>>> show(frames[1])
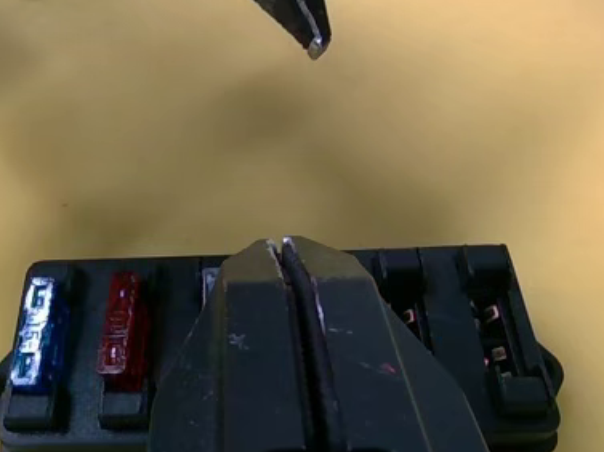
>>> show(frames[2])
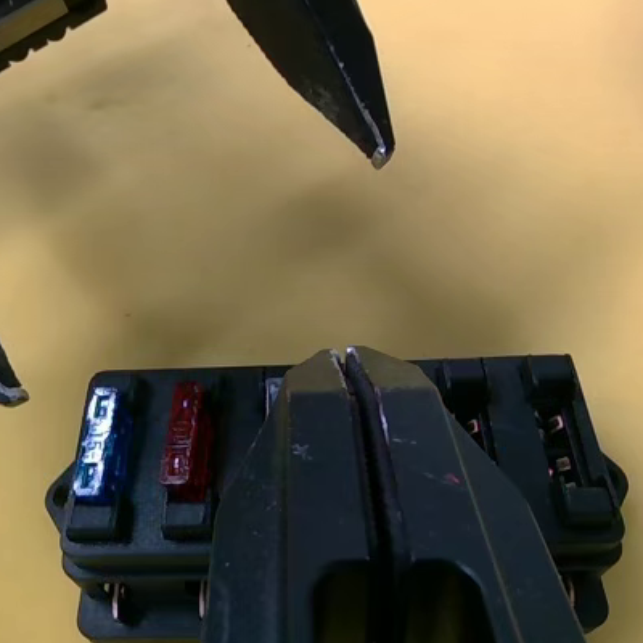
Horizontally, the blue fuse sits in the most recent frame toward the left.
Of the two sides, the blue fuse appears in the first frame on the left.
